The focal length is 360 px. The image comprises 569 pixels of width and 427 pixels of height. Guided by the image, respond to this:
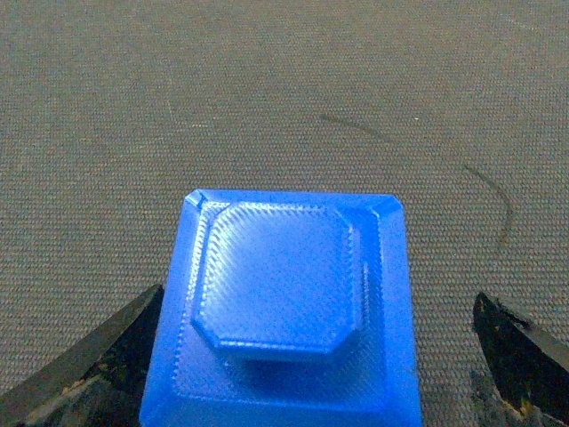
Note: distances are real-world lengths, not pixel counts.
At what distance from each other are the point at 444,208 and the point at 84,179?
0.154m

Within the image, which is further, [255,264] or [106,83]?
[106,83]

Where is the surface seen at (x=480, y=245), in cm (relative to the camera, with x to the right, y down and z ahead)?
(7.2, 0.9, 13.7)

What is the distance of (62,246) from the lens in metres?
0.141

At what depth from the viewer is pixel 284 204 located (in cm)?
7.2

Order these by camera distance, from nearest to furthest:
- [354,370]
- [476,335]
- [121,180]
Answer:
[354,370]
[476,335]
[121,180]

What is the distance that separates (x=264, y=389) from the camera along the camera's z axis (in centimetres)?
6.0

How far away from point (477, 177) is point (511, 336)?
88 mm

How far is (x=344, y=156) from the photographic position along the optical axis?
6.26 inches

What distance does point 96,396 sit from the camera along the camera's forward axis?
2.55 inches

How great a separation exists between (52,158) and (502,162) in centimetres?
20.2

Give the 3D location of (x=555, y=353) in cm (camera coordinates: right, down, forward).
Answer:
(5.4, 2.7, 7.3)

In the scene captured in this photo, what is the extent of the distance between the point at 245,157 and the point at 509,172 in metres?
0.115

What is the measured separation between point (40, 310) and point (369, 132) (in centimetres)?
15.0

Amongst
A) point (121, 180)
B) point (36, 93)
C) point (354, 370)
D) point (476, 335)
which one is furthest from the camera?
point (36, 93)

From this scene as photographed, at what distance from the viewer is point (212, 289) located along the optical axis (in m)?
0.063

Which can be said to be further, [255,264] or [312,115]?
[312,115]

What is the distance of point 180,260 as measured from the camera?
0.241 feet

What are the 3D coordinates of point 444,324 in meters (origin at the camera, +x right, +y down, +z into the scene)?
(0.051, 0.035, 0.121)

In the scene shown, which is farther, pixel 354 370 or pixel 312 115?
pixel 312 115

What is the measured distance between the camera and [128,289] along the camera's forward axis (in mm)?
133

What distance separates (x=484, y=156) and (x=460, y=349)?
0.088 metres

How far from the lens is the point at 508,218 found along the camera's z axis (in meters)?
0.143
